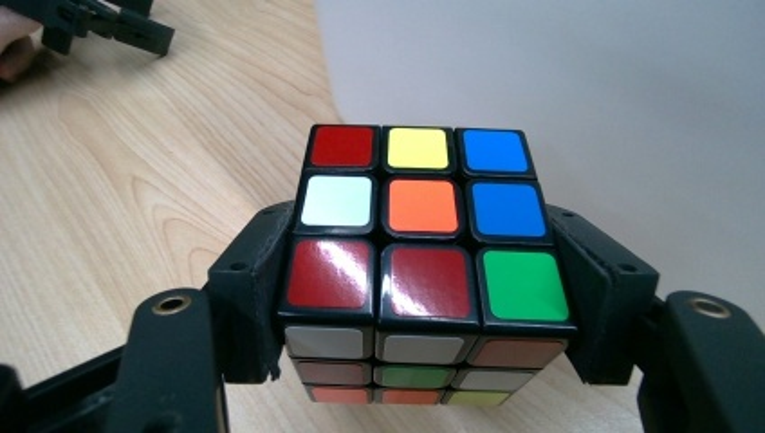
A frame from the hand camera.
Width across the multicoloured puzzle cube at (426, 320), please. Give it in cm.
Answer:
5.7
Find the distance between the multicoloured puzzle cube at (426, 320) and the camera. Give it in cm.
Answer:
7.4
